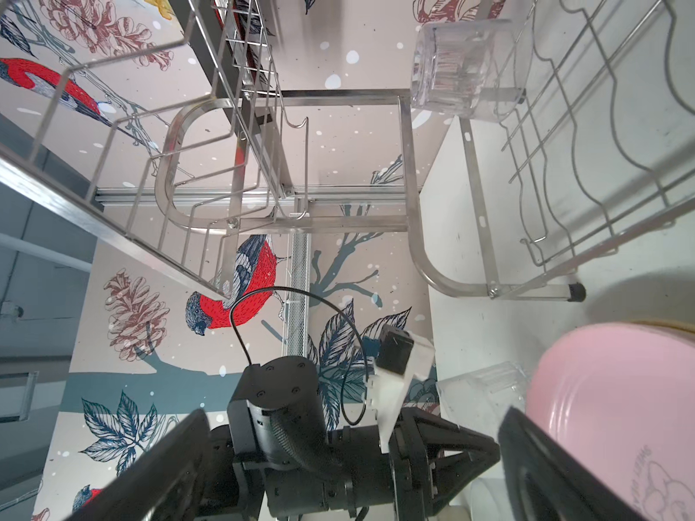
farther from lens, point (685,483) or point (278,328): Point (278,328).
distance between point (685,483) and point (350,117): 65.5 cm.
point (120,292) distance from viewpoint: 82.7 cm.
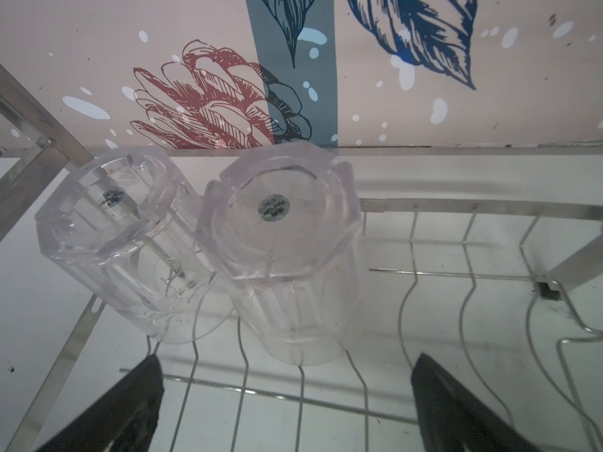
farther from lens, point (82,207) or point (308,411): Point (308,411).
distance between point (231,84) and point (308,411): 32.3 cm.
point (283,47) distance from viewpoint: 26.7 cm.
